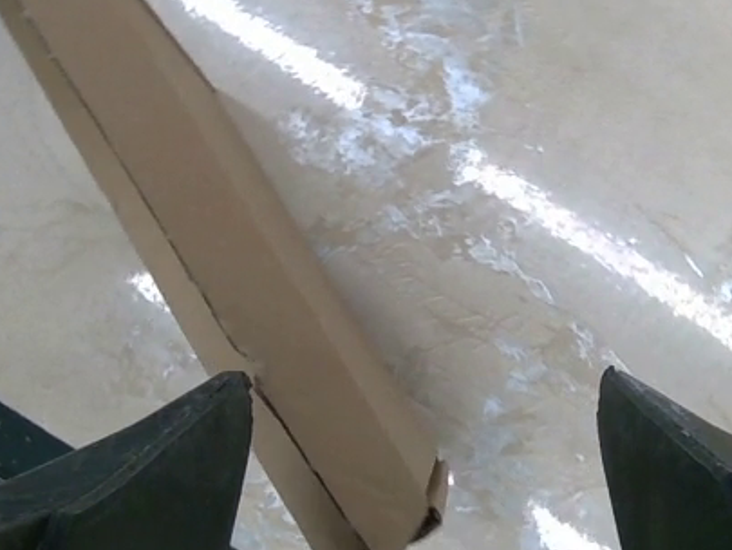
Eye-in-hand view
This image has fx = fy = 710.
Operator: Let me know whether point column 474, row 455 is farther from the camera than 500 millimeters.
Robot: Nope.
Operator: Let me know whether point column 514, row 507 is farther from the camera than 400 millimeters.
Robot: Nope.
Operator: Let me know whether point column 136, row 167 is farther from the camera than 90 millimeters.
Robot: Yep.
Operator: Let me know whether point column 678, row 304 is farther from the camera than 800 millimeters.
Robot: Nope.
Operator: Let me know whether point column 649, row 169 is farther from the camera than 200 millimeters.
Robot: Yep.
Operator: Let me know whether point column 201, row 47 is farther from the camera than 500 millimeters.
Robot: Nope.
